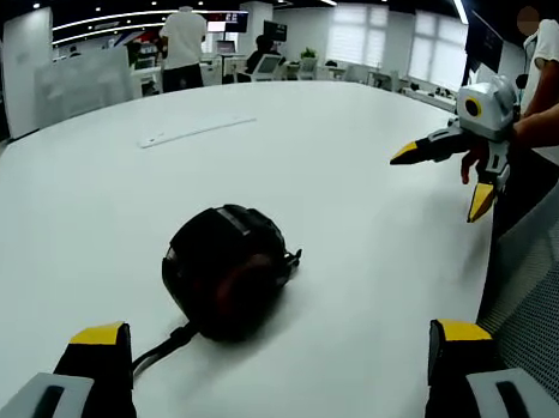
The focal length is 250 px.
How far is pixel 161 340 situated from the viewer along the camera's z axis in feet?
0.52

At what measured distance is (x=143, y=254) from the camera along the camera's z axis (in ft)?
0.75

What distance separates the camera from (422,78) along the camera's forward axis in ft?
13.44

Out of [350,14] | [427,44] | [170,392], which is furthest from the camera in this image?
[350,14]

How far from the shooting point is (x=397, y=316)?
0.603ft

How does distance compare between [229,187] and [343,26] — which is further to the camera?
[343,26]

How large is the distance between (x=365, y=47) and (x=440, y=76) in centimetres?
189.8

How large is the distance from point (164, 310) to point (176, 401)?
7.8 cm

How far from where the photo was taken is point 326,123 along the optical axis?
605mm

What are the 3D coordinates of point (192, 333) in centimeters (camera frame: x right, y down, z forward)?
(-6.6, 9.4, 16.7)

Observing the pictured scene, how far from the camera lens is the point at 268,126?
56.0 centimetres

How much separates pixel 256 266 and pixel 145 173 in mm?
303

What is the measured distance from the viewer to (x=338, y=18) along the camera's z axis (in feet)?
15.92

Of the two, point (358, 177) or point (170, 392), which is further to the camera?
point (358, 177)

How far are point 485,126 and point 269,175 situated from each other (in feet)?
1.00

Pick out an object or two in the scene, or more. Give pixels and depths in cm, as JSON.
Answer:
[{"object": "tape measure", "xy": [224, 272], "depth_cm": 14.3}]

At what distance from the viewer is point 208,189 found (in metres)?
0.33

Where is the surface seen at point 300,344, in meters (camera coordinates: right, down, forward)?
(0.014, 0.100, 0.168)
